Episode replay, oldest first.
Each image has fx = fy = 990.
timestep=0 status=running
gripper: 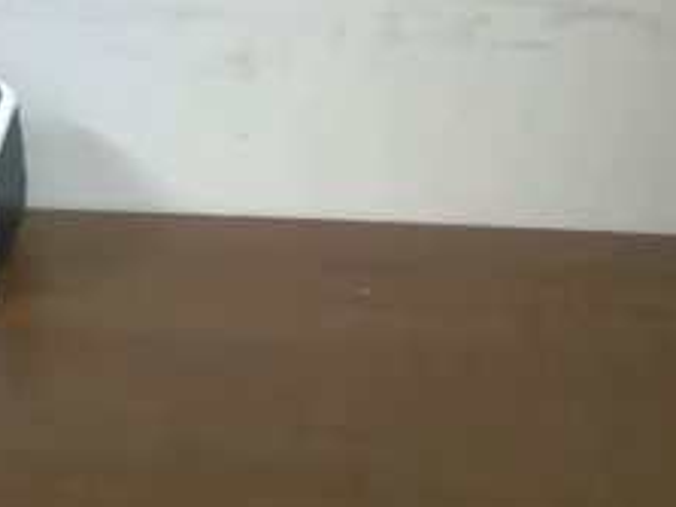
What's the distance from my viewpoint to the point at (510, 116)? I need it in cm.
59.9
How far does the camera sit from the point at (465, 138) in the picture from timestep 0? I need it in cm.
60.6
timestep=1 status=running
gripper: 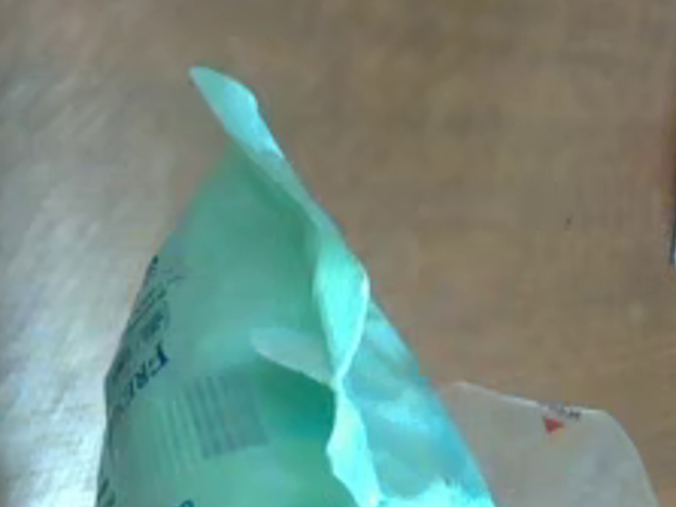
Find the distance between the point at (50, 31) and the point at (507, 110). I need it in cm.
10.4
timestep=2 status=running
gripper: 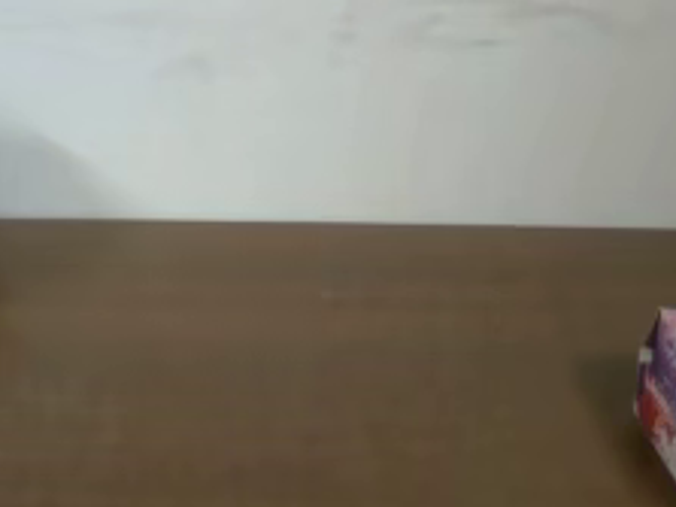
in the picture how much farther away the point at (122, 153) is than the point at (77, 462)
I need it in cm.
21.3
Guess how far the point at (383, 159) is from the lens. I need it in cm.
61.0
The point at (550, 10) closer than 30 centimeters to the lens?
no
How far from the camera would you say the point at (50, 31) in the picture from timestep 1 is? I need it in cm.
12.8
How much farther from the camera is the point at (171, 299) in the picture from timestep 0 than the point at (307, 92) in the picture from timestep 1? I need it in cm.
36.9
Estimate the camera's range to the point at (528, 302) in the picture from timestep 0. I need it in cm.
54.0
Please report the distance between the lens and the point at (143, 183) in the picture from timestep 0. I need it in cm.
63.1
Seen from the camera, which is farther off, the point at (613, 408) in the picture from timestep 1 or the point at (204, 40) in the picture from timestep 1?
point at (613, 408) in the picture from timestep 1
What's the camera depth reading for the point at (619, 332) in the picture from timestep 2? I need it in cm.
50.9
